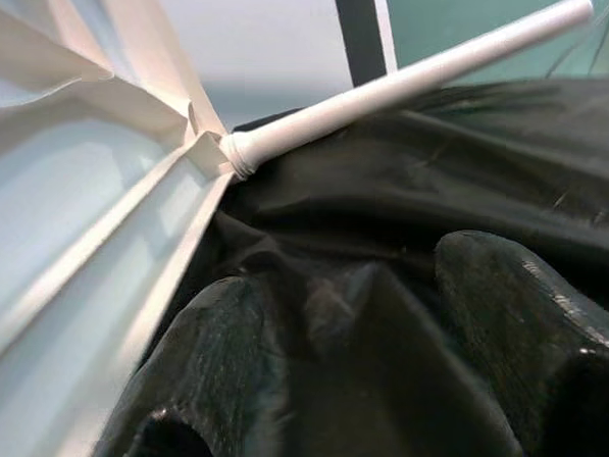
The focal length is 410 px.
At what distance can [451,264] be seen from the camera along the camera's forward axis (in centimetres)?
9.3

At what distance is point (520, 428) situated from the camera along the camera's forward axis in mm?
68

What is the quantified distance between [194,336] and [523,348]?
54 mm

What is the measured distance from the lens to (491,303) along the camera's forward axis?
0.250 feet

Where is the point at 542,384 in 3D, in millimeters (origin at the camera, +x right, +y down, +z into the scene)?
(36, 24, 63)

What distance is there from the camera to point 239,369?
0.251ft

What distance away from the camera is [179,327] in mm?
71

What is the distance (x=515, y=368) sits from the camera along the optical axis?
2.70 inches

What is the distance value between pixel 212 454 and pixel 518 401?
1.94 inches

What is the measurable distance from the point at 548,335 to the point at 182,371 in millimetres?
56

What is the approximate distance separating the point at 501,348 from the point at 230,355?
4.8 cm

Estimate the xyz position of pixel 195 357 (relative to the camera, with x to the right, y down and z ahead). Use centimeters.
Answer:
(-1.7, 2.0, 6.6)

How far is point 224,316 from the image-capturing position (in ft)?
0.257

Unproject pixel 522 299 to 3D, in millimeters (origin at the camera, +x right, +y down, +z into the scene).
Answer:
(37, 12, 69)

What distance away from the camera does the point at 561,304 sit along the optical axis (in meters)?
0.063

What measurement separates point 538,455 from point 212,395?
0.052 meters

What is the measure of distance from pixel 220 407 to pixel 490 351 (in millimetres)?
48

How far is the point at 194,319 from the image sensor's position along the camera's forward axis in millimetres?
74
